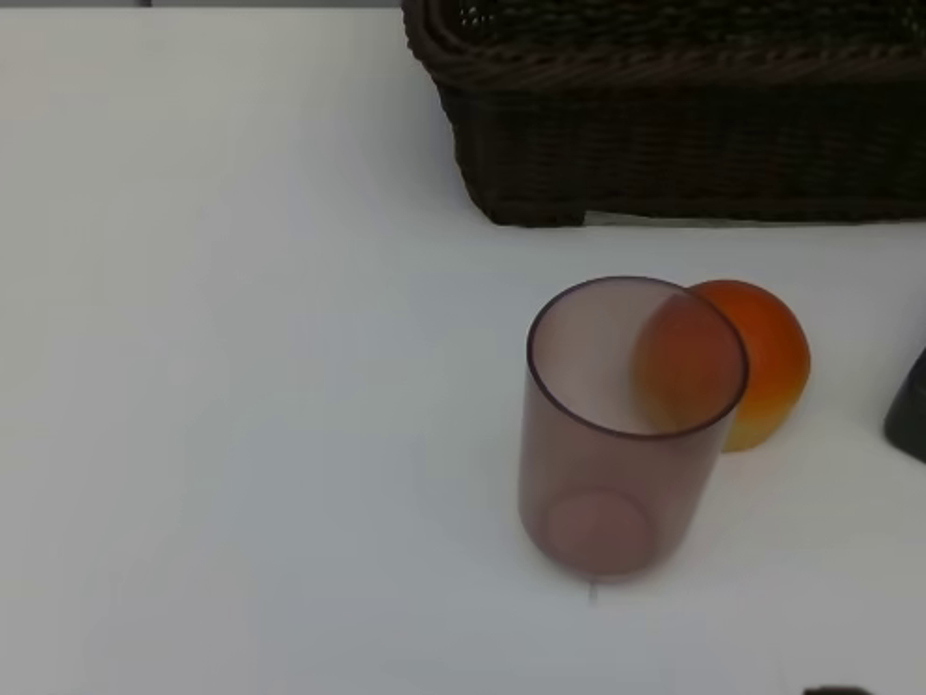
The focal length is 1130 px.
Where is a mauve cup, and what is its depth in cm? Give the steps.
Pixel: (637, 365)
Edge pixels: (557, 560), (667, 284)
Span in pixels = √((667 − 557)² + (560 − 284)²) = 297 px
Actual span ≈ 10.7 cm
Depth = focal length × actual span ÷ span in pixels = 1130 × 10.7 ÷ 297 = 40.7 cm
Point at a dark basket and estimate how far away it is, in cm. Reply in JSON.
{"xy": [773, 111], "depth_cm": 46.1}
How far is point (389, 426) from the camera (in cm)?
47.1
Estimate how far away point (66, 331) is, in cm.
50.4
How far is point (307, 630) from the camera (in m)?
0.418
